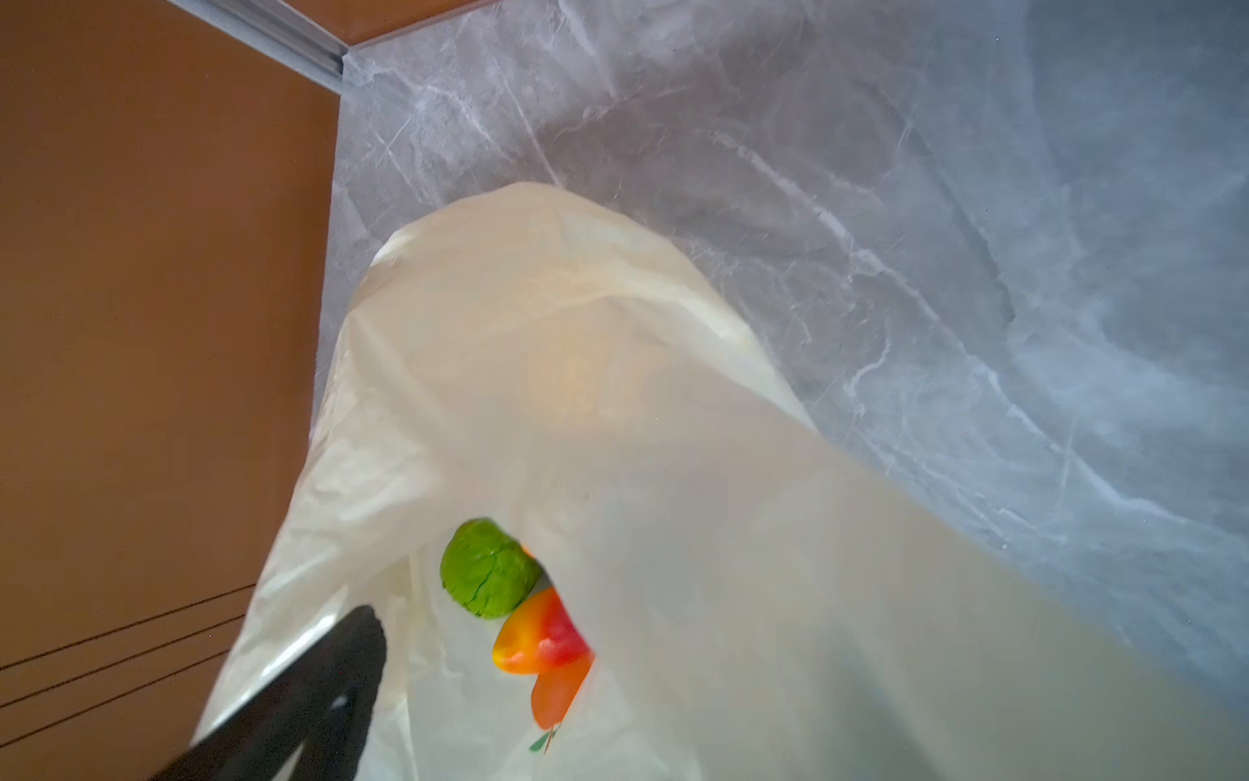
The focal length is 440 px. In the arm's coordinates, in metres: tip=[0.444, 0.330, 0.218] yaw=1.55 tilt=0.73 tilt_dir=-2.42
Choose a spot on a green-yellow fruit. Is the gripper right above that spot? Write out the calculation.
Green-yellow fruit: pixel (488, 571)
Spot straight below the gripper: (774, 480)
Gap right in the image ≈ -0.183 m
Gap up in the image ≈ -0.066 m
Image right, in the arm's axes = (cos(yaw), sin(yaw)) = (cos(1.55), sin(1.55)) = (0.021, 1.000)
Image up, in the arm's axes = (-sin(yaw), cos(yaw)) = (-1.000, 0.021)
Move = gap right × image right + gap up × image up = -0.183 × (0.021, 1.000) + (-0.066) × (-1.000, 0.021) = (0.062, -0.184) m
Goal = tip + move = (0.444, 0.330) + (0.062, -0.184) = (0.506, 0.146) m
Distance to move = √(0.062² + (-0.184)²) = 0.194 m
Lined up (within 0.02 m)? 0.194 ≥ 0.02, so no
